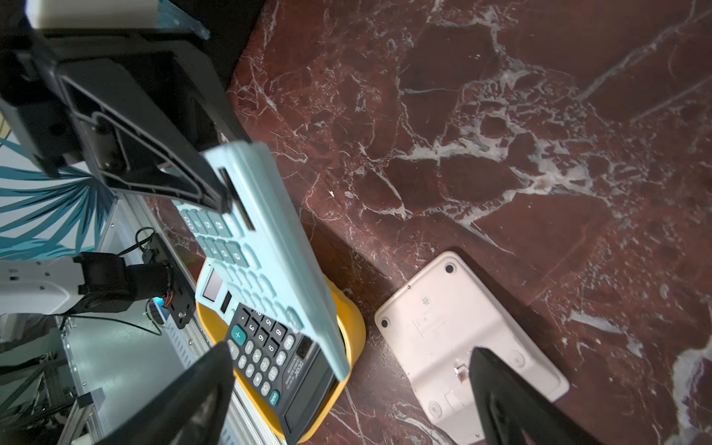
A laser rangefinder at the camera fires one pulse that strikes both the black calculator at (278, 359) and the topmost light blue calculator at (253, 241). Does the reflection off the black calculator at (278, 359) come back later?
yes
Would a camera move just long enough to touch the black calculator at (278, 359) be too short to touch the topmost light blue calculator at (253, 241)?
no
